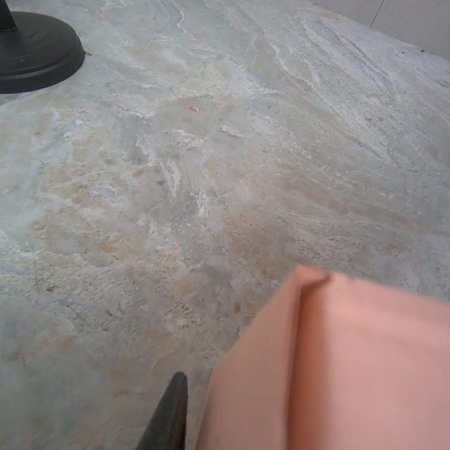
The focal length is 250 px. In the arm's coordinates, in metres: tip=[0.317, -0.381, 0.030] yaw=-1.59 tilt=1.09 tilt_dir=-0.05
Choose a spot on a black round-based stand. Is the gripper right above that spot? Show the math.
Black round-based stand: at (3, 52)
Spot straight below the gripper: (202, 392)
Gap right in the picture: about -0.171 m
Gap up in the picture: about 0.233 m
Picture right, in the arm's axes = (cos(yaw), sin(yaw)) = (cos(-1.59), sin(-1.59)) = (-0.019, -1.000)
Picture up, in the arm's axes = (-sin(yaw), cos(yaw)) = (1.000, -0.019)
Move = gap right * picture right + gap up * picture up = -0.171 * (-0.019, -1.000) + 0.233 * (1.000, -0.019) = (0.236, 0.167) m
New position = tip + move = (0.317, -0.381) + (0.236, 0.167) = (0.553, -0.214) m
Distance to move = sqrt(0.236^2 + 0.167^2) = 0.289 m
Lined up (within 0.02 m)? 0.289 >= 0.02, so no
